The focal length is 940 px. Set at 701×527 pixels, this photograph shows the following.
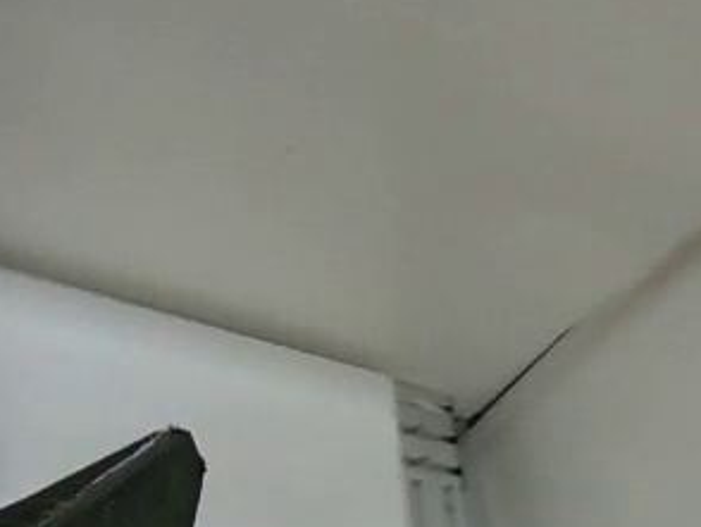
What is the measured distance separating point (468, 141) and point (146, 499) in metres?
0.465

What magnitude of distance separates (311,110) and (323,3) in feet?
0.236

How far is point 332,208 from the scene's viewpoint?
2.022 feet

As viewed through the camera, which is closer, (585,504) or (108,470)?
(108,470)

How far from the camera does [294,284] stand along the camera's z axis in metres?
0.673

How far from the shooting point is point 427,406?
30.07 inches

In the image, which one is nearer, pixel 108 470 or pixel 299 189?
pixel 108 470

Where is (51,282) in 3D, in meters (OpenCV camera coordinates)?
(-0.196, 0.014, 0.650)

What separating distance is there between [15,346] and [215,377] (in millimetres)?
131

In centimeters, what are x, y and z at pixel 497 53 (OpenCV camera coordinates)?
(8.2, -11.6, 52.3)

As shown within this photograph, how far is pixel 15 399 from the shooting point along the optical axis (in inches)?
22.98

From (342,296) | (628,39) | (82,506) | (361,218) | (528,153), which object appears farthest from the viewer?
(342,296)

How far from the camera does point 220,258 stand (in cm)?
64.8

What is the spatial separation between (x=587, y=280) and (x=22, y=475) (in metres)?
0.398

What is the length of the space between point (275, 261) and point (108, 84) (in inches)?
6.69

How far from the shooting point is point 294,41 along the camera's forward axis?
515 millimetres

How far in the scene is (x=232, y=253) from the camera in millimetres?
646

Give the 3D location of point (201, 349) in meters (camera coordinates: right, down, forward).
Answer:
(-0.103, 0.061, 0.675)

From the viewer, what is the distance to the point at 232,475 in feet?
2.041

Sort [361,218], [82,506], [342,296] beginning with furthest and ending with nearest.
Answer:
[342,296] > [361,218] > [82,506]

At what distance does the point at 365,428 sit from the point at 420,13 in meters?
0.326

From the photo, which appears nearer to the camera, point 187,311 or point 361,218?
point 361,218

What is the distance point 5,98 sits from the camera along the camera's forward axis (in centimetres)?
54.1
